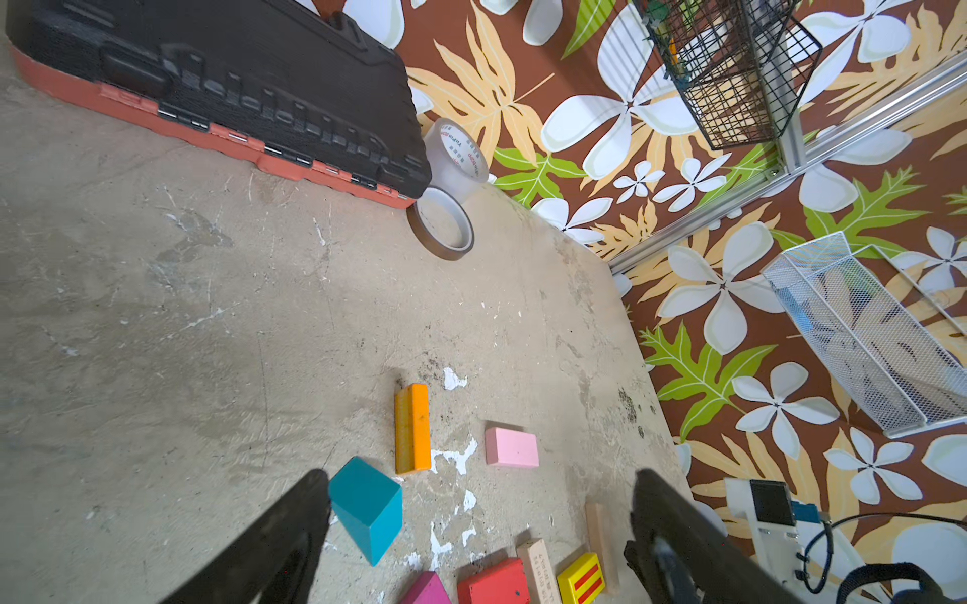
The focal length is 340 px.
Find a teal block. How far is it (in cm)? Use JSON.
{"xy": [366, 505], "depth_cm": 21.0}
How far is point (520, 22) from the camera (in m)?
0.413
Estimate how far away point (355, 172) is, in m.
0.304
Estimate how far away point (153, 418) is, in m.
0.177
